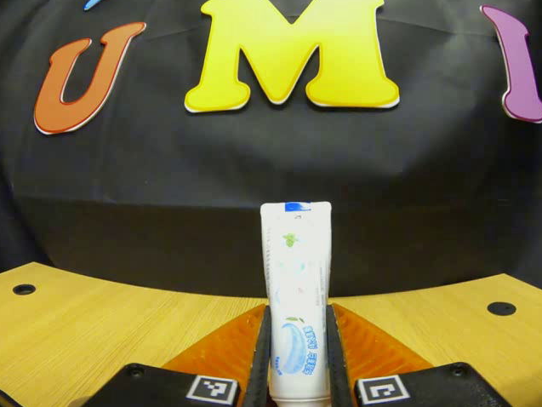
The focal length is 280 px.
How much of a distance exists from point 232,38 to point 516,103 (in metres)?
0.518

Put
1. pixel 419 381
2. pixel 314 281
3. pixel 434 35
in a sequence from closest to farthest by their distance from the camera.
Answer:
pixel 419 381 < pixel 314 281 < pixel 434 35

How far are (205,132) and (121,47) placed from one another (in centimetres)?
34.0

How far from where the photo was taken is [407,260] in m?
0.344

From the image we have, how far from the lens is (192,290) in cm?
36.9

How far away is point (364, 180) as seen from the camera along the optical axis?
13.35 inches

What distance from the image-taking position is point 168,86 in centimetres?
38.9

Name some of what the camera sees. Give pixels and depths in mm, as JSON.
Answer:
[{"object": "toothpaste", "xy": [297, 286], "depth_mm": 133}]

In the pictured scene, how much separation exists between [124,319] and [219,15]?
0.560 m

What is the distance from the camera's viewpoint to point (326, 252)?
0.477 feet

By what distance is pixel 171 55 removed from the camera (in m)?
0.393

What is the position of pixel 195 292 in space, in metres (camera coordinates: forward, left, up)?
(0.369, 0.115, -0.148)

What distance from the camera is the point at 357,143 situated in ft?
1.119

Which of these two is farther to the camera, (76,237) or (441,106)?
(76,237)

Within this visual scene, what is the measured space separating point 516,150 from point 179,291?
2.025ft

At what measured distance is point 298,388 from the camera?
10.0 centimetres

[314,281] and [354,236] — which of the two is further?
[354,236]

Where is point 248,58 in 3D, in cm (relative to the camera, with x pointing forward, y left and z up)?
(36.4, 4.2, 25.5)
